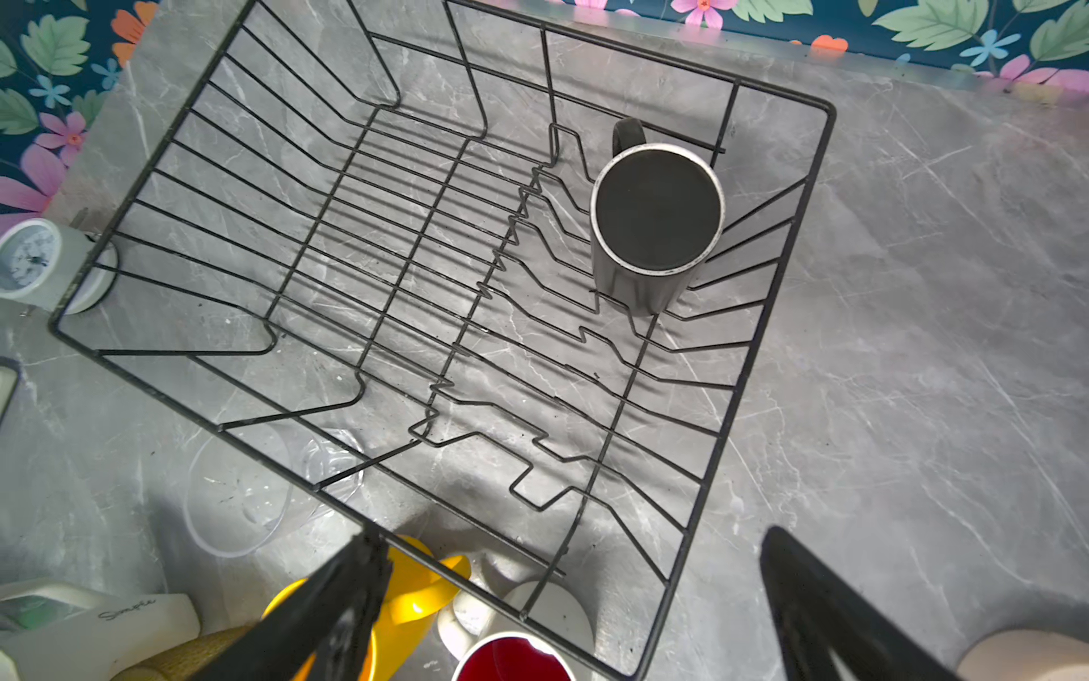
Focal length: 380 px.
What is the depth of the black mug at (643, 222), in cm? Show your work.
Actual size ≈ 7.5 cm
Opposite edges: (592, 192), (705, 258)
Size in pixels = √((705 - 592)² + (258 - 192)²) = 131 px
Distance from the camera = focal length × actual size / size in pixels = 380 × 7.5 / 131 = 21.8 cm
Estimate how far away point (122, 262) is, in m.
0.419
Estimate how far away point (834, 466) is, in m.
0.299
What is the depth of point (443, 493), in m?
0.330
